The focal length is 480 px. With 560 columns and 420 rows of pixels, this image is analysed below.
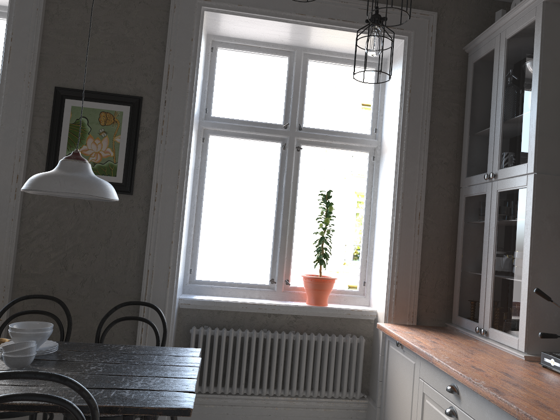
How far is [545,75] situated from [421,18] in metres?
1.11

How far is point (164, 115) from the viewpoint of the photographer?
3.02m

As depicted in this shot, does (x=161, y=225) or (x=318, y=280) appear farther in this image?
(x=318, y=280)

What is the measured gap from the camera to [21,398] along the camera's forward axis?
1411 millimetres

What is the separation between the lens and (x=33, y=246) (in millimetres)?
2908

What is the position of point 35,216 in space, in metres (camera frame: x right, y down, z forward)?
(-1.60, 0.04, 2.92)

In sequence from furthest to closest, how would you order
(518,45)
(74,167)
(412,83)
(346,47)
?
(346,47), (412,83), (518,45), (74,167)

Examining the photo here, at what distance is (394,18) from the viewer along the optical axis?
10.7 feet

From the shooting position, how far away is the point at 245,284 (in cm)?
346

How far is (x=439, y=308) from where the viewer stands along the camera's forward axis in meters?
3.25

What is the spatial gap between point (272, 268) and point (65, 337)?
1.39 m

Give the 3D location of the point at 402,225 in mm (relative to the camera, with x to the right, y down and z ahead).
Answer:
(675, 100, 3211)

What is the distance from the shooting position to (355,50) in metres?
1.85

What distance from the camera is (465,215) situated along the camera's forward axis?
317 centimetres

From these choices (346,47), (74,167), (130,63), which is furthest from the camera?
(346,47)

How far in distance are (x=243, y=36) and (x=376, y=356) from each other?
7.97 feet

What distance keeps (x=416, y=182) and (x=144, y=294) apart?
1.88 metres

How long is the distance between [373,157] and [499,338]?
1577 millimetres

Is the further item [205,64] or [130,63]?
[205,64]

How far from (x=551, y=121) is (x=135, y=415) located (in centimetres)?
234

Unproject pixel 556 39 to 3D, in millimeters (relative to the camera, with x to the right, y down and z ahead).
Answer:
(1327, -883, 2510)

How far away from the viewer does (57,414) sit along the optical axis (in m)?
2.85

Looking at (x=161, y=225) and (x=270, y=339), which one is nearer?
(x=161, y=225)
